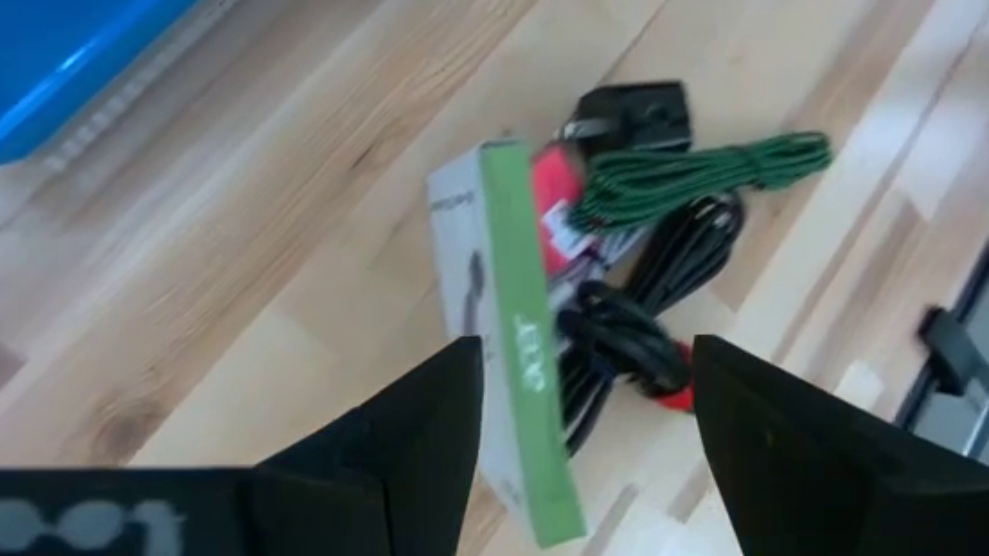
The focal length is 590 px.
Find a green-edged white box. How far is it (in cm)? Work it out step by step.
Position in the image: (486, 231)
Edges: (475, 147), (529, 526)
Apparent size = √((529 − 475)² + (526 − 147)²) = 383 px
Actual size ≈ 10.9 cm
Depth = focal length × actual size ÷ apparent size = 590 × 10.9 ÷ 383 = 16.8 cm
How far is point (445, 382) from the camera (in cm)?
8.4
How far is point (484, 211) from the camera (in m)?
0.16
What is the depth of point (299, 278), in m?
0.22
